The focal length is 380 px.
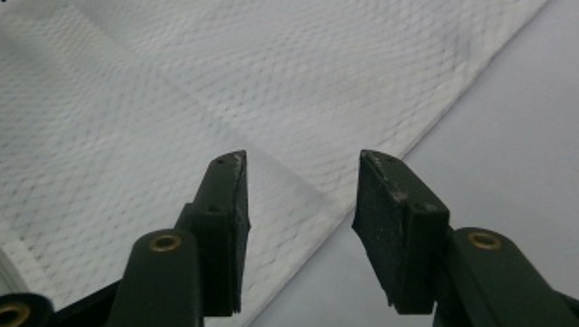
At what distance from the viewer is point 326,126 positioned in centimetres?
18.1

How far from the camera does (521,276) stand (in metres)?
0.062

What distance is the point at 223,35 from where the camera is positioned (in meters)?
0.229

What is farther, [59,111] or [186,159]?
[59,111]

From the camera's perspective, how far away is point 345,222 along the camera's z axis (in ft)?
0.510

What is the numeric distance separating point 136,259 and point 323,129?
12.7cm

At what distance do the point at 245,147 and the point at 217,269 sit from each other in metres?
0.113

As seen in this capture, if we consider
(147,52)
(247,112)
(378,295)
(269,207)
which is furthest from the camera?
(147,52)

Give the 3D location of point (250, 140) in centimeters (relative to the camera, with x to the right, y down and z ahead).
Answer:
(-1.9, -1.1, 18.5)

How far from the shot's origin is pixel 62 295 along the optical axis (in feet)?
0.537

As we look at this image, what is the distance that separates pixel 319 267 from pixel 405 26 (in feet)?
0.448

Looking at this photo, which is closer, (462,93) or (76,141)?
(462,93)

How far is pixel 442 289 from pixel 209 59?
0.187m

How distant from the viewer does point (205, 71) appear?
216 millimetres

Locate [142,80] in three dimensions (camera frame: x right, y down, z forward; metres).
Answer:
(-0.088, -0.050, 0.223)

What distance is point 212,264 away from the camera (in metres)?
0.075

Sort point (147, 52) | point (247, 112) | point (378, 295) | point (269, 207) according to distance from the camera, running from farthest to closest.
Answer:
point (147, 52) > point (247, 112) > point (269, 207) > point (378, 295)

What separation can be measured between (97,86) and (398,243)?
0.713 feet

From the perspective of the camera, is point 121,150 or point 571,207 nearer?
point 571,207

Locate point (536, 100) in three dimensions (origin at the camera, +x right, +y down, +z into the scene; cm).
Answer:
(10.9, -2.8, 16.6)

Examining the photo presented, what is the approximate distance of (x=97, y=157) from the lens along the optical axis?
0.657ft

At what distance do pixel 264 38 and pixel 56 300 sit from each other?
171mm

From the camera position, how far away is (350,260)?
0.147 m
